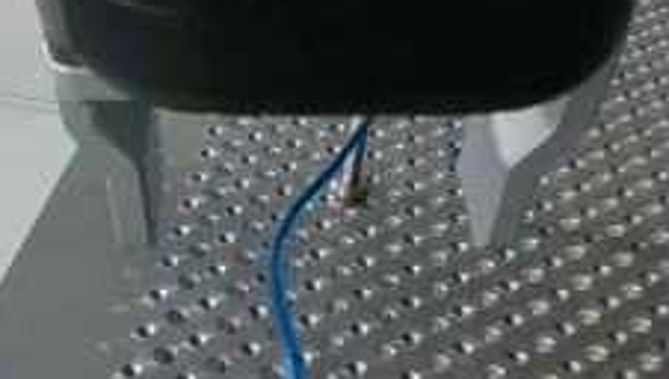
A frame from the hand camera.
Question: Hey, which is nearer the camera, point (395, 185) or point (333, 300)?
Answer: Point (333, 300).

Question: what depth is point (16, 164) at
(Unit: centimeters)
Answer: 153.0 centimetres.

Question: distance from camera to point (31, 188)? (Unit: centimeters)
Answer: 149.1 centimetres.

Question: How far is point (16, 164) from point (626, 202)? (Unit: centimeters)
Answer: 128.7 centimetres.

